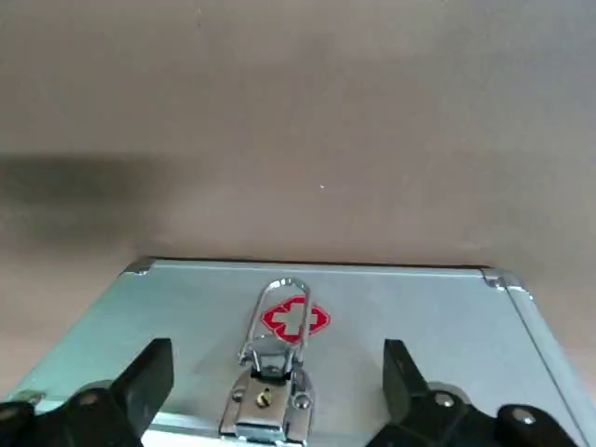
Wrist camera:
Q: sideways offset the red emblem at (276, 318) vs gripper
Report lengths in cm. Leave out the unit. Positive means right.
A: -0.4
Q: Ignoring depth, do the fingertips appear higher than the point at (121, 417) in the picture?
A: yes
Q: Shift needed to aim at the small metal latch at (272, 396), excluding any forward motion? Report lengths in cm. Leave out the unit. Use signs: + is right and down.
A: (-0.1, +0.7)
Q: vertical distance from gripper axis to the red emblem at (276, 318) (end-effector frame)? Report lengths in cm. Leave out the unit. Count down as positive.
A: -0.3
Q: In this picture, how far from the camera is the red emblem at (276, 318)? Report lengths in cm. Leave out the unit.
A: 17.9
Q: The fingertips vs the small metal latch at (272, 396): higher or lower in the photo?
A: higher
